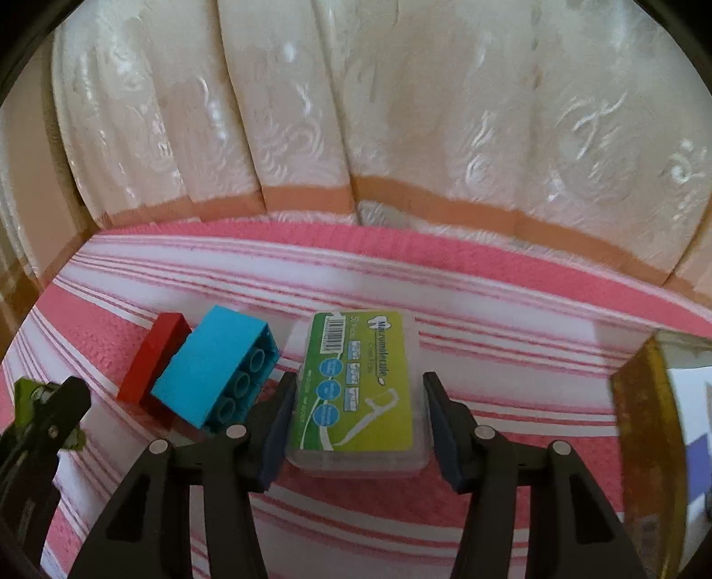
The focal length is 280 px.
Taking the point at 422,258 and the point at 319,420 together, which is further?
the point at 422,258

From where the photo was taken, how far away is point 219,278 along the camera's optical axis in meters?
0.208

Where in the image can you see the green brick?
(25,392)

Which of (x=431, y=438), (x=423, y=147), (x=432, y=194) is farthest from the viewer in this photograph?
(x=432, y=194)

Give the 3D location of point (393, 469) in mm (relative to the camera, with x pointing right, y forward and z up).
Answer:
(13, 82, -63)

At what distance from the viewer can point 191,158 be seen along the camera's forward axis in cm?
22.3

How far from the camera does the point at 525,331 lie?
0.163m

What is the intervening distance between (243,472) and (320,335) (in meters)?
0.073

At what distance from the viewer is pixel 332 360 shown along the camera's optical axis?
0.113 metres

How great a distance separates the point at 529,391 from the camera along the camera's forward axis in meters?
0.131

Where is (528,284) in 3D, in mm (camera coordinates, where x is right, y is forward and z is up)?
(143, 196, 6)

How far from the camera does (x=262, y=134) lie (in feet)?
0.646

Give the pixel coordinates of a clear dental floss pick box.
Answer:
(359, 392)

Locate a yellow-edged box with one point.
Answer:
[660, 446]

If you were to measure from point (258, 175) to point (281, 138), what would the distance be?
50mm

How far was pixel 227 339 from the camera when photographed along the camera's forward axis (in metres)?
0.126

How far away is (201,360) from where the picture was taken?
0.116m

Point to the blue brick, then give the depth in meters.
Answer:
(216, 368), 0.113 meters

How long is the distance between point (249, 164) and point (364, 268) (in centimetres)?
14.9

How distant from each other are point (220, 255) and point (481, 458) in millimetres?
247

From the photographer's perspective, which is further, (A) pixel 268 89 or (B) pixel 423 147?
(B) pixel 423 147
